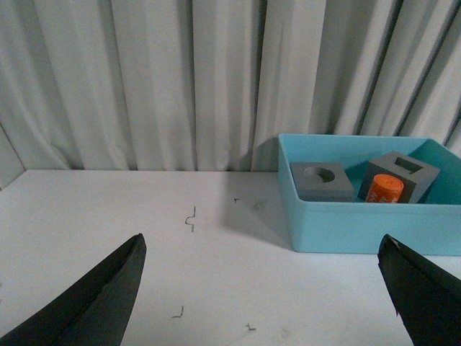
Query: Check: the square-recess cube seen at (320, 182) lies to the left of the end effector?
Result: No.
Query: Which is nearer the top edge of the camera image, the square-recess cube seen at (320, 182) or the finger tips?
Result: The square-recess cube seen at (320, 182) is nearer the top of the camera image than the finger tips.
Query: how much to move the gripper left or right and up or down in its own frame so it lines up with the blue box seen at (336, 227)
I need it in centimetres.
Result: It's 14.5cm right and 19.9cm down in the gripper's frame.
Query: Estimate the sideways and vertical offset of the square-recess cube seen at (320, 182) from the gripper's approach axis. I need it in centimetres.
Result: The gripper should go 14.1cm right and 17.5cm down.
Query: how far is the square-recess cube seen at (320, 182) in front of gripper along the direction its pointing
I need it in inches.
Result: 13.0in along the approach axis.
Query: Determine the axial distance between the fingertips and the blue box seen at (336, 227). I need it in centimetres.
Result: 24.4cm ahead.
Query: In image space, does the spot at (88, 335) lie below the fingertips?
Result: Yes.
